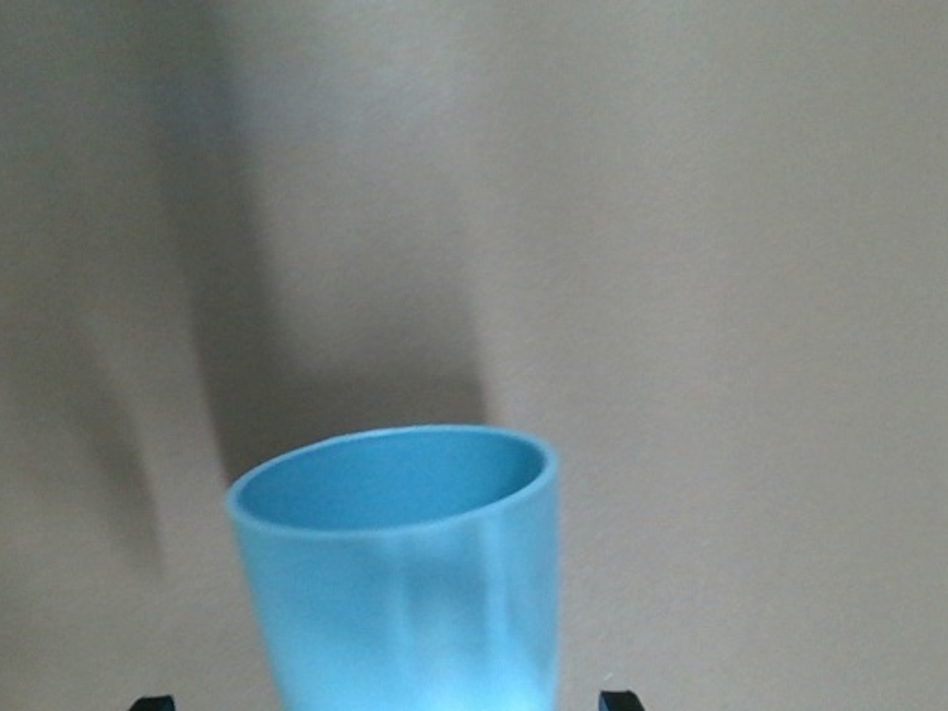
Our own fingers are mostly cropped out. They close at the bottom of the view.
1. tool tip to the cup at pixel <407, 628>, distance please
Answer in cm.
3.4 centimetres from the fingertips.
